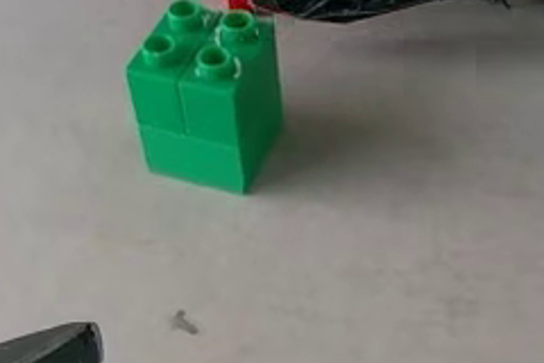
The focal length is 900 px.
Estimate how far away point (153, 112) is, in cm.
24.4
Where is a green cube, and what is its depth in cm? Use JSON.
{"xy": [207, 91], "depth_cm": 23.1}
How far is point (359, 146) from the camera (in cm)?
26.9
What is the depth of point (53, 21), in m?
0.300
